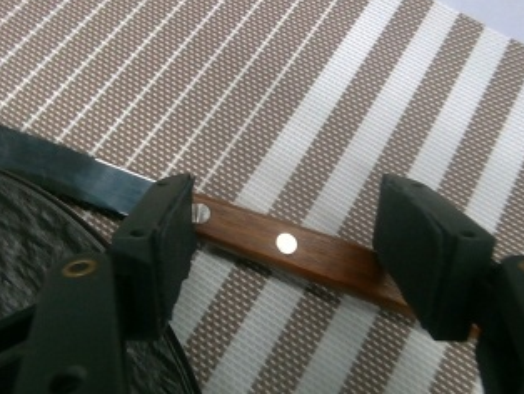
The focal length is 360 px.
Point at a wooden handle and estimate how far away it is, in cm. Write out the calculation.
Pixel: (331, 261)
Endpoints: (297, 272), (312, 230)
Apparent size = √((312 - 297)² + (272 - 230)²) = 45 px
Physical size ≈ 1.3 cm
Depth = focal length × physical size / apparent size = 360 × 1.3 / 45 = 10.4 cm
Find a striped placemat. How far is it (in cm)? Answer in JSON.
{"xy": [287, 94], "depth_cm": 13.3}
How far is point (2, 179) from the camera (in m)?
0.095
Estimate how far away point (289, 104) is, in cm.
13.2
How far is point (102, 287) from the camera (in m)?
0.060
